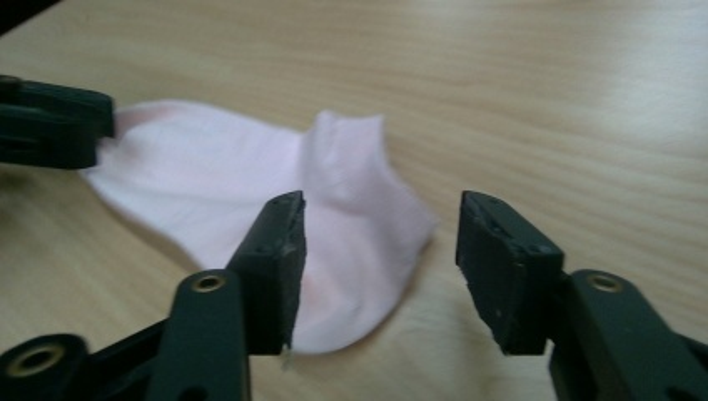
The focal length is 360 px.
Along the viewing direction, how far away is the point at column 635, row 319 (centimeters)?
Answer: 5.6 cm
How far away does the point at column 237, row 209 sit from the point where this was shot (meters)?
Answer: 0.160 m
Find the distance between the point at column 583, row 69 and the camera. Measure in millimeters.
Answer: 176 mm
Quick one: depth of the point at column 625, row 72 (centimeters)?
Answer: 16.9 cm
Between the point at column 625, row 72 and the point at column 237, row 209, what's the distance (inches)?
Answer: 7.5 in
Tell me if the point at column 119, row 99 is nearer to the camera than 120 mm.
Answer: nope
